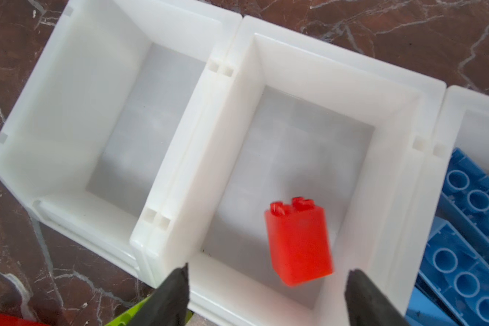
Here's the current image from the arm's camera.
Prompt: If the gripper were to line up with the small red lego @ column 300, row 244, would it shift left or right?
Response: right

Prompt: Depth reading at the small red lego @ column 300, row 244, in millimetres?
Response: 152 mm

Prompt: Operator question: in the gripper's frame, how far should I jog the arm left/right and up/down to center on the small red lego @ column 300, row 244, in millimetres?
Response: 24 mm to the right, 35 mm down

